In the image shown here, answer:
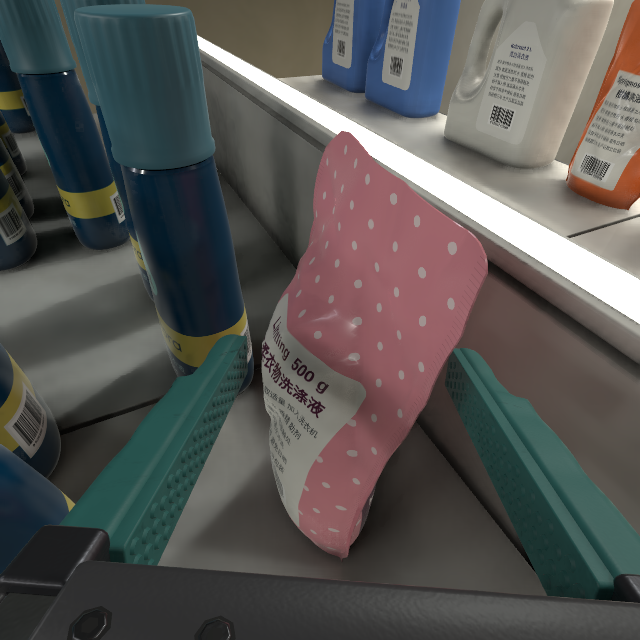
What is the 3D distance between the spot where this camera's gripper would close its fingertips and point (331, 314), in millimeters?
22

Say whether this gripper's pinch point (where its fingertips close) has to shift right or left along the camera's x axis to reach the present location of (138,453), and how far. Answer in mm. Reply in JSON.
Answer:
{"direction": "left", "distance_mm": 53}

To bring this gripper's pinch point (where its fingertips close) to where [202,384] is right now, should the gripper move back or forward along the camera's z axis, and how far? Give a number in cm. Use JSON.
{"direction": "back", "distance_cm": 4.2}

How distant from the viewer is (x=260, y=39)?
7.140 ft

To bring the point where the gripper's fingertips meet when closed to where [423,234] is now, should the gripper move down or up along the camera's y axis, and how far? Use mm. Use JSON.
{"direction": "up", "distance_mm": 42}

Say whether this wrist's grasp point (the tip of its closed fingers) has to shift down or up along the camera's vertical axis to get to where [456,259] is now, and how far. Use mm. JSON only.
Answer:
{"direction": "up", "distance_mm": 33}

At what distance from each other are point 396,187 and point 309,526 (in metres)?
0.189

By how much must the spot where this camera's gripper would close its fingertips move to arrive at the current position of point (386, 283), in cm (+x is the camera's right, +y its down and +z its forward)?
(1.3, -3.0, -1.8)

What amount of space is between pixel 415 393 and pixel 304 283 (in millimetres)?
83

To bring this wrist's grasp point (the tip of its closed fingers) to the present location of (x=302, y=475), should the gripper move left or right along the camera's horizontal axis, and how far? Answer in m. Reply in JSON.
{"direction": "left", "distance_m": 0.020}

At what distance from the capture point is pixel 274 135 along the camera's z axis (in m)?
0.445

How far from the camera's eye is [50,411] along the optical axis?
312mm

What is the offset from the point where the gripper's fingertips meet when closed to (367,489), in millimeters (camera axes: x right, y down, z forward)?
(10, 60, 17)

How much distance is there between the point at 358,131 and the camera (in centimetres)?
35.7

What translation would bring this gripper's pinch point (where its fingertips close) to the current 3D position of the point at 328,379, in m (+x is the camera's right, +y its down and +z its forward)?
(-0.007, 0.009, 0.011)

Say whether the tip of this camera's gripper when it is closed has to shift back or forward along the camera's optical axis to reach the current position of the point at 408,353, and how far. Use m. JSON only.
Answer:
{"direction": "back", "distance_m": 0.025}

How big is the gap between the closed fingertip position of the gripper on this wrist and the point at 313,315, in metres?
0.028

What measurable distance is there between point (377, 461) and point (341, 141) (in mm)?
136

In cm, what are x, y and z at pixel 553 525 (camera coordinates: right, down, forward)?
(4.8, 4.2, 8.3)

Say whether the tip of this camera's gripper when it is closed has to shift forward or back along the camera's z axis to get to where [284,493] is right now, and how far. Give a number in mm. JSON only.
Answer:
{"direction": "forward", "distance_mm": 70}
